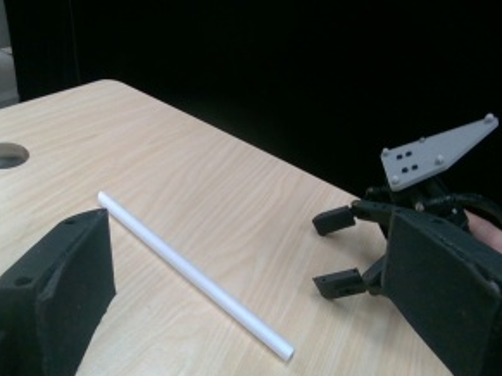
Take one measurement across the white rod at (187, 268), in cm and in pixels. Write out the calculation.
Actual span ≈ 22.3 cm
Edges: (98, 194), (290, 354)
Apparent span = sqrt((290 - 98)^2 + (354 - 194)^2) = 250 px
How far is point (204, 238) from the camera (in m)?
0.356
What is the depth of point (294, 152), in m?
1.093
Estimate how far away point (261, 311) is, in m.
0.306
